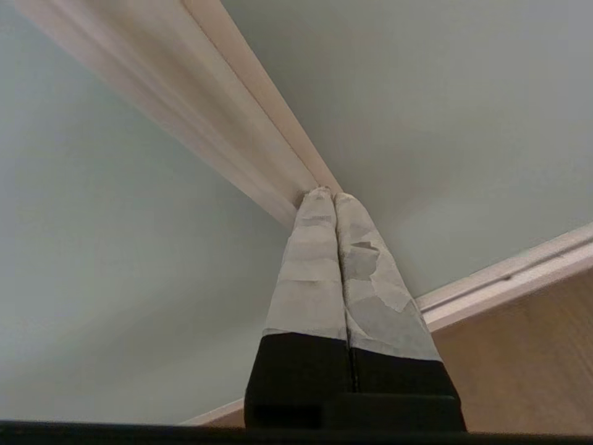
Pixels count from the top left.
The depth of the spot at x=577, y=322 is 65.6cm.
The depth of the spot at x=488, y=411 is 64.6cm.
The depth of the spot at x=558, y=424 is 61.3cm.
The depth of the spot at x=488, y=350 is 67.7cm.
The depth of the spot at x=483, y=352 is 67.8cm.
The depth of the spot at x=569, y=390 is 62.6cm.
